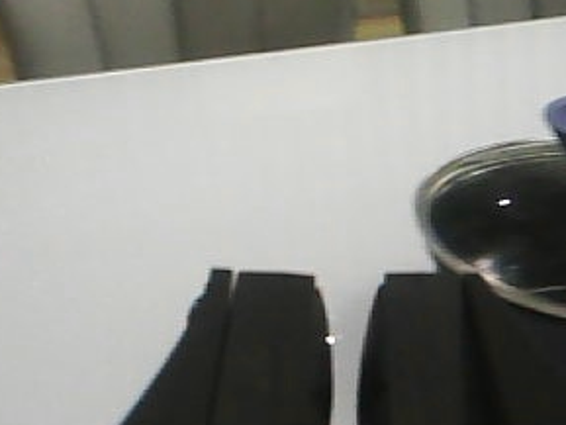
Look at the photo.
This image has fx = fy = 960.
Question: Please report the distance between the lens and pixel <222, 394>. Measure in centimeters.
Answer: About 9 centimeters.

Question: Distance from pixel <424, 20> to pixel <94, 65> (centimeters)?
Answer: About 46 centimeters.

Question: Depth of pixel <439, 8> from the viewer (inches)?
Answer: About 51 inches.

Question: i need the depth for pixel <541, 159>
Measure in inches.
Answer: About 18 inches.

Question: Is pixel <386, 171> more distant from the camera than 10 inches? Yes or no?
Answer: Yes.

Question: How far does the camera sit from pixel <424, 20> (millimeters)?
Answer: About 1286 millimeters.

